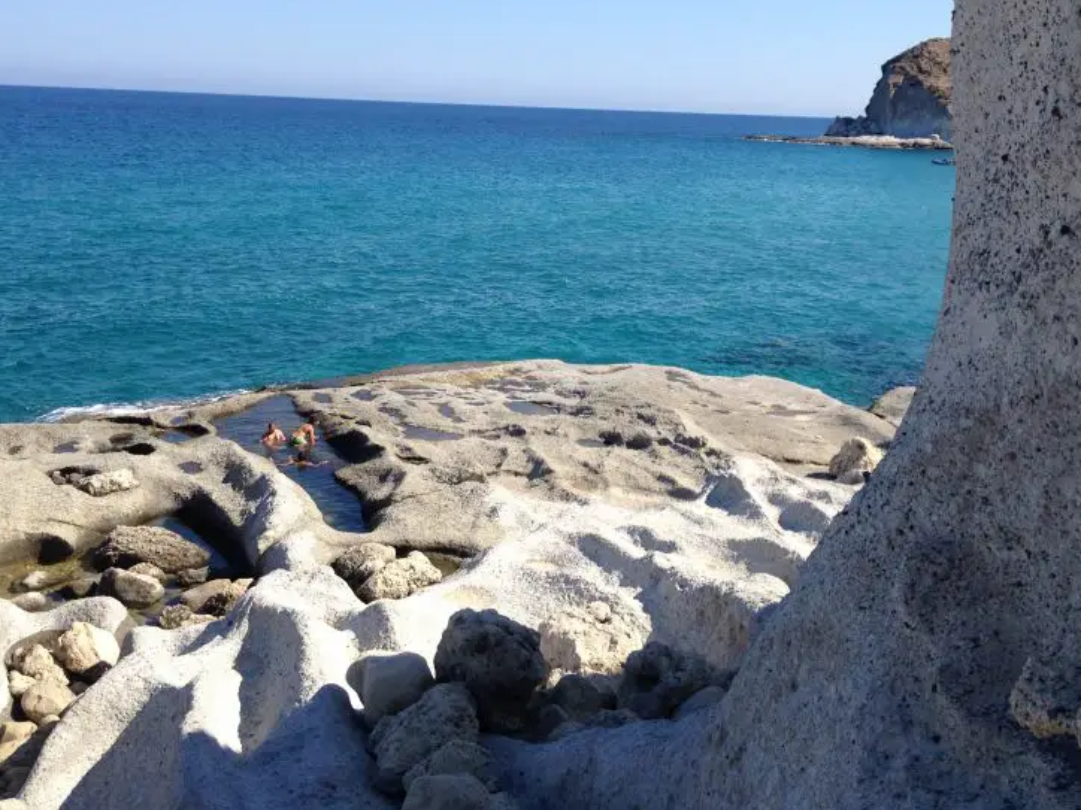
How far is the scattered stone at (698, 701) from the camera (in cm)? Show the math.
Edge pixels: (672, 715), (724, 690)
Physical span ~ 23.8 cm
Span in pixels = sqrt((724 - 672)**2 + (715 - 690)**2) = 58 px
Focal length ~ 1120 px
Distance = focal length * physical span / span in pixels = 1120 * 23.8 / 58 = 459.6 cm
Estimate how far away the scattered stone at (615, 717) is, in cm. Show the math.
Edge pixels: (590, 721), (641, 719)
Physical span ~ 21.6 cm
Span in pixels = sqrt((641 - 590)**2 + (721 - 719)**2) = 51 px
Distance = focal length * physical span / span in pixels = 1120 * 21.6 / 51 = 474.4 cm
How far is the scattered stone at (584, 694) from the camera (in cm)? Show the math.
Edge pixels: (550, 697), (617, 697)
Physical span ~ 31.5 cm
Span in pixels = 617 - 550 = 67 px
Distance = focal length * physical span / span in pixels = 1120 * 31.5 / 67 = 526.6 cm
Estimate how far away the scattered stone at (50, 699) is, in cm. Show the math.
Edge pixels: (25, 719), (62, 683)
Physical span ~ 28.0 cm
Span in pixels = sqrt((62 - 25)**2 + (719 - 683)**2) = 52 px
Distance = focal length * physical span / span in pixels = 1120 * 28.0 / 52 = 603.1 cm
